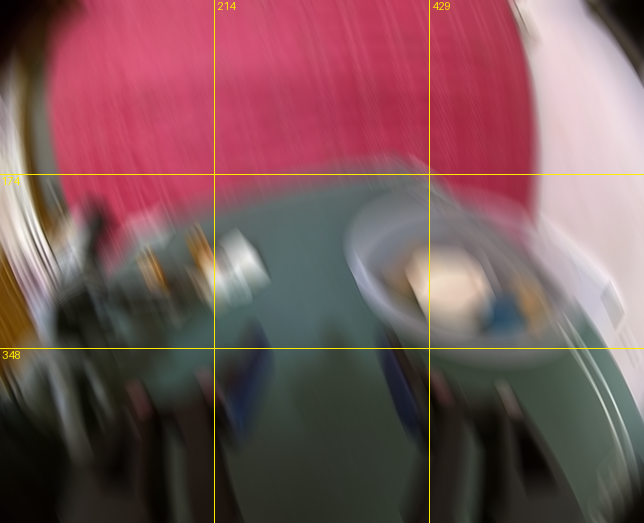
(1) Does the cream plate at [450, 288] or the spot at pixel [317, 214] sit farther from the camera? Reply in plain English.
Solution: The spot at pixel [317, 214] sits farther back.
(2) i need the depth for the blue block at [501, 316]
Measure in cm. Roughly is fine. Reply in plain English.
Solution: Looks like 15 cm.
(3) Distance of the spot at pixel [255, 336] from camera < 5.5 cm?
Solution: No.
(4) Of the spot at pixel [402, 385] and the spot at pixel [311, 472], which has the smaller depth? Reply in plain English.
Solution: That would be the spot at pixel [402, 385].
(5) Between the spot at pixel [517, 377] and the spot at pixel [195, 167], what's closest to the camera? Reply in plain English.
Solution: The spot at pixel [517, 377] is closest.
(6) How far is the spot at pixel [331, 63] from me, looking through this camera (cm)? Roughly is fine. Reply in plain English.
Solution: Roughly 43 cm.
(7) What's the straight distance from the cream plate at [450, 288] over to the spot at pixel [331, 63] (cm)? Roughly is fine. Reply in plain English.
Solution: About 57 cm.
